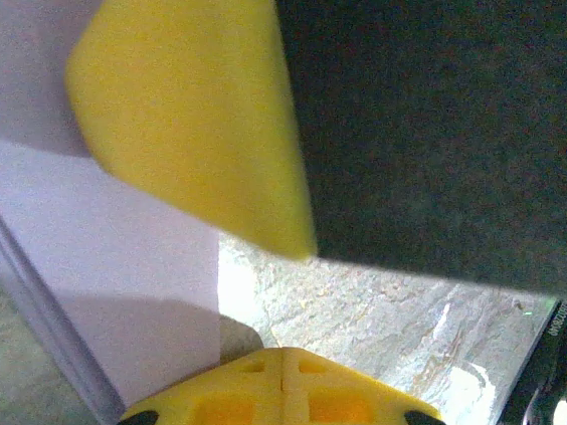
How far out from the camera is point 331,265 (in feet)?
0.35

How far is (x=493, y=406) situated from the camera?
0.22 meters

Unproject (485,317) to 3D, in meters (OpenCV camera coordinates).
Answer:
(0.098, 0.051, 0.192)

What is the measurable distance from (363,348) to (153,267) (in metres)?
0.08

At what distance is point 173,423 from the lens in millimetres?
60

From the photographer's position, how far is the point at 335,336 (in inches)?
4.38

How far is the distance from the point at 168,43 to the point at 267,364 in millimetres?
64

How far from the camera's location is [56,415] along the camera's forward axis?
0.204 ft

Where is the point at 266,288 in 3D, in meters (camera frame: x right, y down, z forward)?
(-0.004, 0.018, 0.091)

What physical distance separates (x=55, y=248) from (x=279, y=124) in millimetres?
45

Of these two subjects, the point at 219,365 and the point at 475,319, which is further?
the point at 475,319

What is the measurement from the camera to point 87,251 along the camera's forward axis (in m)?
0.06

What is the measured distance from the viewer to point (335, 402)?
0.07 m

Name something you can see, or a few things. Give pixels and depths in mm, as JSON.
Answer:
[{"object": "sheet", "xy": [108, 253], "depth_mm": 65}]

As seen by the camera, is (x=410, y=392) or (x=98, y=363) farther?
(x=410, y=392)

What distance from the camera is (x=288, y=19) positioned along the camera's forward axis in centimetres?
3.1

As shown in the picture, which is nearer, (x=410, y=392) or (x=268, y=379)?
(x=268, y=379)

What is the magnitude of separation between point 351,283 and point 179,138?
84 millimetres
